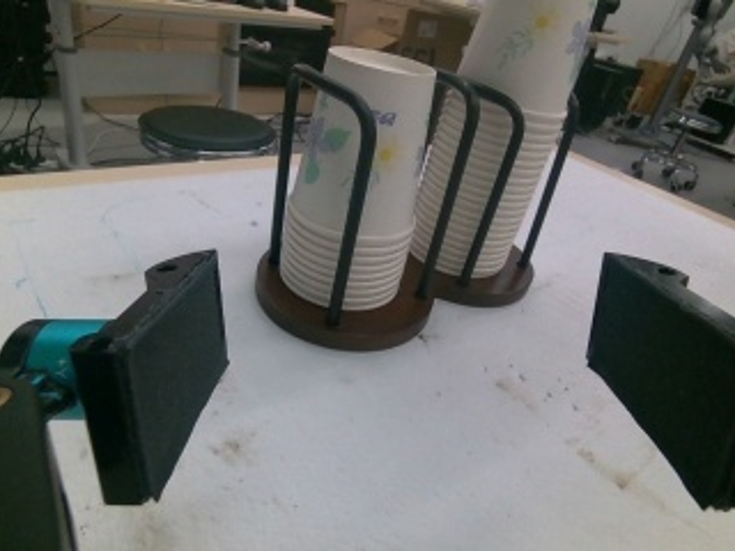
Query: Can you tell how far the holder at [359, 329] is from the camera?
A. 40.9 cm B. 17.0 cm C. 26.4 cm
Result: C
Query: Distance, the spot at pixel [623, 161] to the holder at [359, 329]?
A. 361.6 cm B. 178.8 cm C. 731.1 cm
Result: A
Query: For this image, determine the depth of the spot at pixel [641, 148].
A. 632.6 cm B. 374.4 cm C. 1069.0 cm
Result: B
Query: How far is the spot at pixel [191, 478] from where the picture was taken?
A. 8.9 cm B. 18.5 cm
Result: B
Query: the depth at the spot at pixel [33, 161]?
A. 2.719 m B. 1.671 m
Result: B
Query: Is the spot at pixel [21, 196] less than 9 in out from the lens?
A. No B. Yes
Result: A
